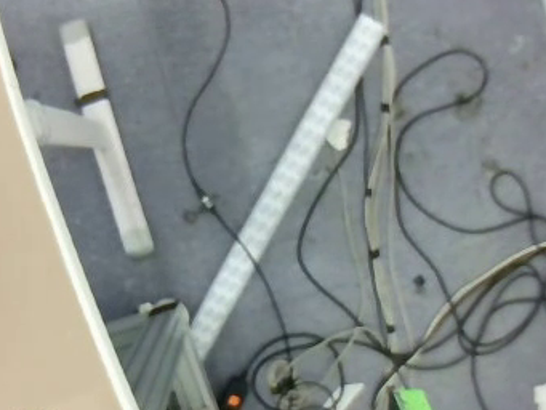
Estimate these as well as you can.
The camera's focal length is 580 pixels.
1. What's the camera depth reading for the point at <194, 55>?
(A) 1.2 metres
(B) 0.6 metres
(A) 1.2 metres
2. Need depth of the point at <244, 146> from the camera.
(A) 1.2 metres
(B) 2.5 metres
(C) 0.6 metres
(A) 1.2 metres
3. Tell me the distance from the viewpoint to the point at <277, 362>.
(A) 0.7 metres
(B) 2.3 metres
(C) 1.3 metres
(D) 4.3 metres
(C) 1.3 metres
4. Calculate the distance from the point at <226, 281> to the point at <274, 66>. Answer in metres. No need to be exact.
0.5 metres
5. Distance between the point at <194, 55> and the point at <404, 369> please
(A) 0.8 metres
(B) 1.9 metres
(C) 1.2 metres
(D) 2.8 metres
(A) 0.8 metres
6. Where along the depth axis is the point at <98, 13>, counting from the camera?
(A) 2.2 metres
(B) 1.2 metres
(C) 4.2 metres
(B) 1.2 metres
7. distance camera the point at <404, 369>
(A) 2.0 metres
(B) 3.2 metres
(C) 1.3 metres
(C) 1.3 metres
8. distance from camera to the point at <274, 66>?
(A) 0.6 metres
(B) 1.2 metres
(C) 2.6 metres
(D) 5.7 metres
(B) 1.2 metres
